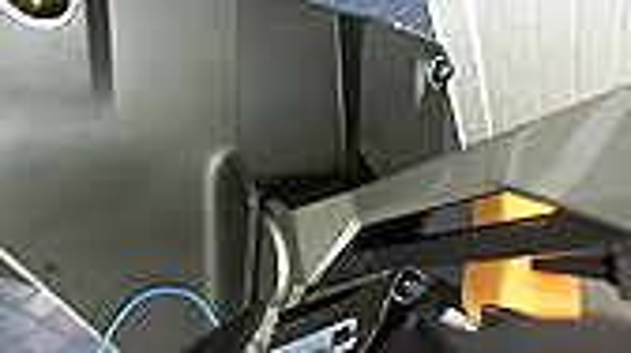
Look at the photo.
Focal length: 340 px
Prompt: Range to point 287,182, in mm?
Response: 457 millimeters.

Prompt: Any idea how far point 238,170 is from point 246,272, in mm?
Response: 113 millimeters.

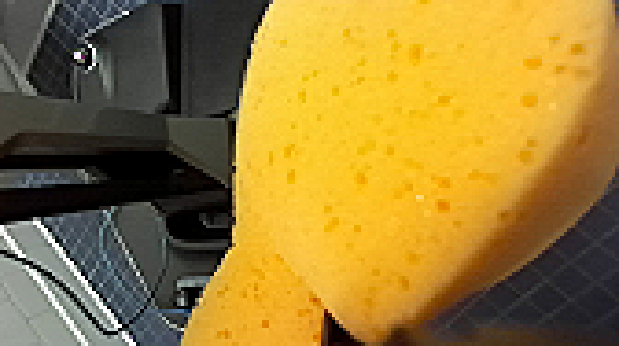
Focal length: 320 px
Prompt: Range to point 583,259, in mm?
Response: 586 millimeters.

Prompt: Any idea how far point 583,259 is from point 35,49, in mm?
Response: 1591 millimeters.

